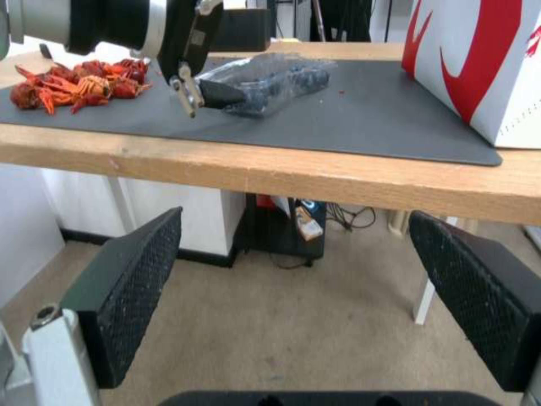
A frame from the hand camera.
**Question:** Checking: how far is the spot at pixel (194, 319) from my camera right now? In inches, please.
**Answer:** It's roughly 43.7 in from the lens.

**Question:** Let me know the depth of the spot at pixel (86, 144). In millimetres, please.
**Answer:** Around 325 mm.

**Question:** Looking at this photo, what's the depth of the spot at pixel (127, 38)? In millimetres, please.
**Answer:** Depth: 207 mm.

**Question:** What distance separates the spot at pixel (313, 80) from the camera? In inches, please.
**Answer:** Roughly 16.9 in.

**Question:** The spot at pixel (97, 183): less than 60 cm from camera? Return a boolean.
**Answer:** False

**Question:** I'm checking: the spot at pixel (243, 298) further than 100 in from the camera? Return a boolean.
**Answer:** False

